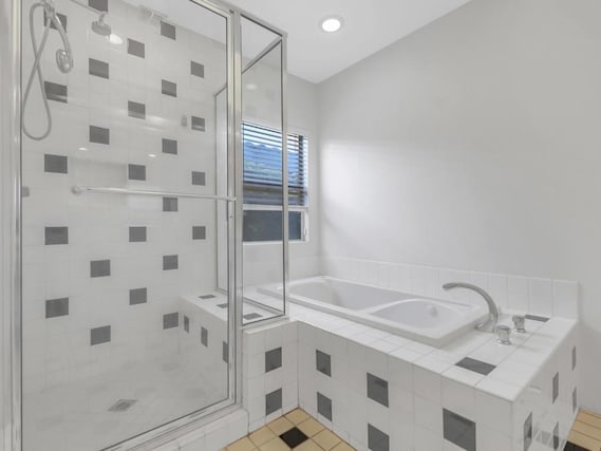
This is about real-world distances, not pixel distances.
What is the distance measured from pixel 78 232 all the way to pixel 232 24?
4.58 ft

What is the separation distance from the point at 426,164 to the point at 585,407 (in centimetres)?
163

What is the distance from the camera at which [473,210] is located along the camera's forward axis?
6.45 feet

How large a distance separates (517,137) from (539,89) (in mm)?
272

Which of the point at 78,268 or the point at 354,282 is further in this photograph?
the point at 354,282

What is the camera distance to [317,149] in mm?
3016

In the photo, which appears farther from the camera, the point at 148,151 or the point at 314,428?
the point at 148,151

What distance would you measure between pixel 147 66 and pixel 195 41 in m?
0.33

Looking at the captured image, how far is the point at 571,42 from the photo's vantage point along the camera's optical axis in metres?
1.61

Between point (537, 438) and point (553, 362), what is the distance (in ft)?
1.14

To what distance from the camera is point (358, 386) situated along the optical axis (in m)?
1.32

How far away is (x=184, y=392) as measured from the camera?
1563 mm

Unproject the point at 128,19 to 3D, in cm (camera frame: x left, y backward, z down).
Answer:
(99, -171, -118)

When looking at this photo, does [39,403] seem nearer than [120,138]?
Yes

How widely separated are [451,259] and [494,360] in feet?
3.23

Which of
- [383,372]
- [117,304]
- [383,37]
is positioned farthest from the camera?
[383,37]

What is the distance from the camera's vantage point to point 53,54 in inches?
58.7

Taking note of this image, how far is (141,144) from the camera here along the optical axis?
177 centimetres

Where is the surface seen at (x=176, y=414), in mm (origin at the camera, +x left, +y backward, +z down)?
(587, -1408, 896)

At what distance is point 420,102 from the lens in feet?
7.27

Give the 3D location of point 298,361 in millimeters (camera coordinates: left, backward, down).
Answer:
(13, -1644, 750)

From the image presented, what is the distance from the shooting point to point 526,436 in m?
0.97

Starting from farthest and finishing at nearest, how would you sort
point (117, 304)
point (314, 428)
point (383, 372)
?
point (117, 304) > point (314, 428) > point (383, 372)
